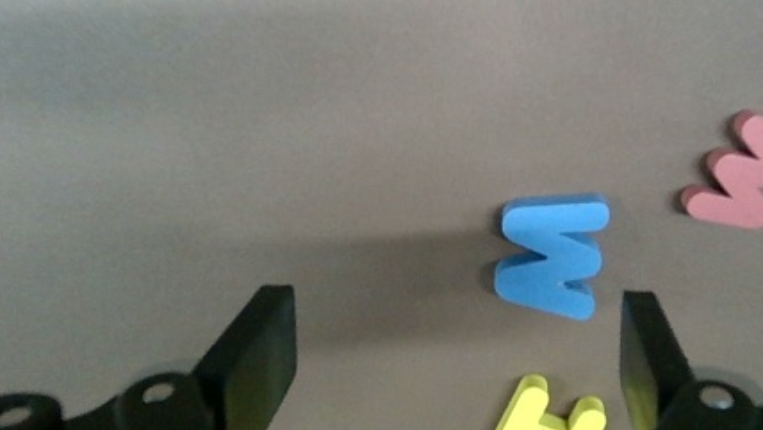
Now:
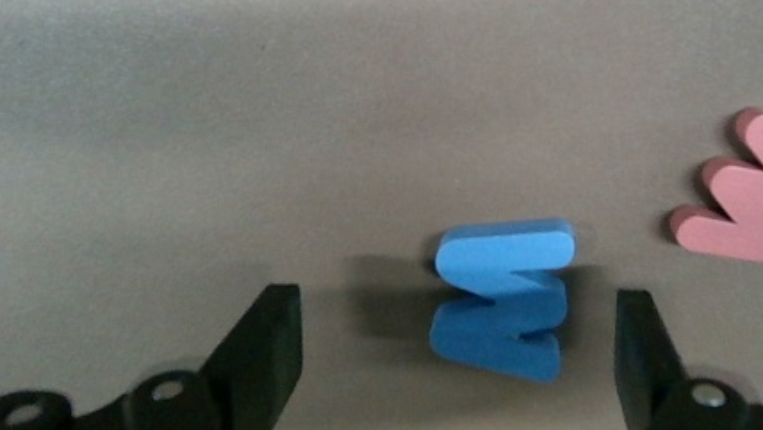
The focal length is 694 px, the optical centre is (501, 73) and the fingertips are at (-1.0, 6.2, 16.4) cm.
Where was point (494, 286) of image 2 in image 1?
[546, 244]
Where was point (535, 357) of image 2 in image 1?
[575, 300]
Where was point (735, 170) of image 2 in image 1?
[732, 158]
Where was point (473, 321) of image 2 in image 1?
[528, 271]
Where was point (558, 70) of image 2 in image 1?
[587, 73]
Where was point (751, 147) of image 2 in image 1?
[745, 140]
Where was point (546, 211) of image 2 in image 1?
[586, 187]
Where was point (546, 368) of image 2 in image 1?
[582, 308]
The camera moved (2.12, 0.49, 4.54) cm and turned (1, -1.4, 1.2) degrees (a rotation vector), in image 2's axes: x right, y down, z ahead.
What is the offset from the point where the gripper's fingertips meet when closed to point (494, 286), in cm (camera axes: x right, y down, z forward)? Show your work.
In image 1: (546, 244)
Lens distortion: small
Corrected for the turn = (546, 244) rotated by (-1, 1.4, -1.2) degrees = (567, 256)
Parallax in x = 567 - 494 = 73 px
Pixels from centre = 567 - 501 = 66 px
Depth = (focal length · move right - pixels from centre · move ahead) / parallax = (694 · 2.12 - 66 · 4.54) / 73 = (1471.28 - 299.64) / 73 = 1171.64 / 73 = 16.0 cm
Right of the camera = (x - centre x) · depth / focal length = (494 - 501) · 16.0 / 694 = -0.2 cm
Down from the camera = (y - centre y) · depth / focal length = (286 - 73) · 16.0 / 694 = 4.9 cm
From the fingertips = (right, down, depth) - fingertips = (-0.2, 4.9, 16.0) - (-1.0, 6.2, 16.4) = (0.8, -1.3, -0.4) cm
Between the fingers? maybe
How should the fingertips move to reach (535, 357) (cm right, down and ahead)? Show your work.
In image 1: (575, 300)
Lens distortion: small
Corrected for the turn = (575, 300) rotated by (-1, 1.4, -1.2) degrees = (598, 312)
Parallax in x = 598 - 535 = 63 px
Pixels from centre = 598 - 501 = 97 px
Depth = (focal length · move right - pixels from centre · move ahead) / parallax = (694 · 2.12 - 97 · 4.54) / 63 = (1471.28 - 440.38) / 63 = 1030.9 / 63 = 16.4 cm
Right of the camera = (x - centre x) · depth / focal length = (535 - 501) · 16.4 / 694 = 0.8 cm
Down from the camera = (y - centre y) · depth / focal length = (357 - 73) · 16.4 / 694 = 6.7 cm
From the fingertips = (right, down, depth) - fingertips = (0.8, 6.7, 16.4) - (-1.0, 6.2, 16.4) = (1.8, 0.5, 0.0) cm
Between the fingers? yes
